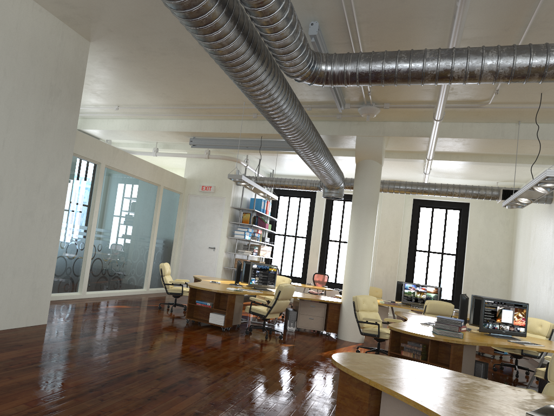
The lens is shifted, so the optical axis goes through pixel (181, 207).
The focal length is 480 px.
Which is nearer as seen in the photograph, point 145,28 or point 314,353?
point 145,28

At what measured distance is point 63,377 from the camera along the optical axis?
4766 mm

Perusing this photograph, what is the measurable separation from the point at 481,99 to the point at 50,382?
7.72 metres

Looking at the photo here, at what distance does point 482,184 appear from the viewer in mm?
14280

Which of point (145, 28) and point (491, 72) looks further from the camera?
point (145, 28)

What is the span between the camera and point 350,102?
344 inches

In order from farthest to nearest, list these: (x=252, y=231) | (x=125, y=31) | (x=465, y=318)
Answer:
1. (x=252, y=231)
2. (x=465, y=318)
3. (x=125, y=31)

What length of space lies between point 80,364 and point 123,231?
6.82 meters

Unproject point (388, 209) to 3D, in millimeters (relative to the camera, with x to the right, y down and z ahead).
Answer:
(6719, 61, 15531)

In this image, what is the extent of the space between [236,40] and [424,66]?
6.13 feet

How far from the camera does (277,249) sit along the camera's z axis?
22.8 meters

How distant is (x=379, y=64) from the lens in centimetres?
484

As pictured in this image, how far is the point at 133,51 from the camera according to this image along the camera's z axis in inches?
305

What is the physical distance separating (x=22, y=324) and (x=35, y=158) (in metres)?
2.36

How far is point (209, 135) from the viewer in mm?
11523

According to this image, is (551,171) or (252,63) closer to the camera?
(252,63)

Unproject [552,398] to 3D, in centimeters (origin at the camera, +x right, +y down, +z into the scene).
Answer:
(264, 135, 340)

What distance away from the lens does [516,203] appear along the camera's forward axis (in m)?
7.94

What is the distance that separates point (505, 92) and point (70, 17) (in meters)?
6.65

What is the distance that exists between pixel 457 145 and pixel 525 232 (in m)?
5.28

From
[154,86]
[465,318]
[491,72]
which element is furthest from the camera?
[154,86]

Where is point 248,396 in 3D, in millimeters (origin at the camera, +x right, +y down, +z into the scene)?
(695, 1954, 4988)

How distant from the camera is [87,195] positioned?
34.6 feet
